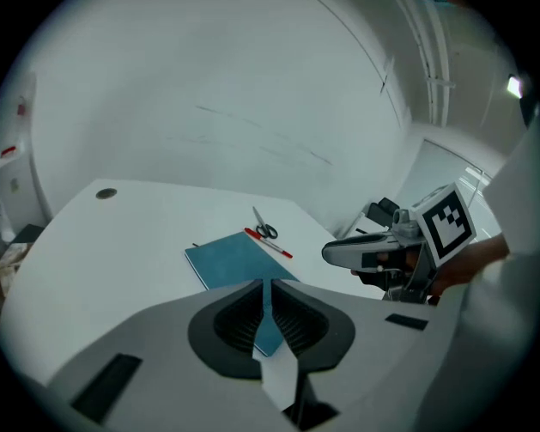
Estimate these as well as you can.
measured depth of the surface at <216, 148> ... 57.6 centimetres
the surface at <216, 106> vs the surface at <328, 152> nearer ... the surface at <216, 106>
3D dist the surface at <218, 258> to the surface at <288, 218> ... 33.1 centimetres
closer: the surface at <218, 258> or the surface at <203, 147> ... the surface at <218, 258>
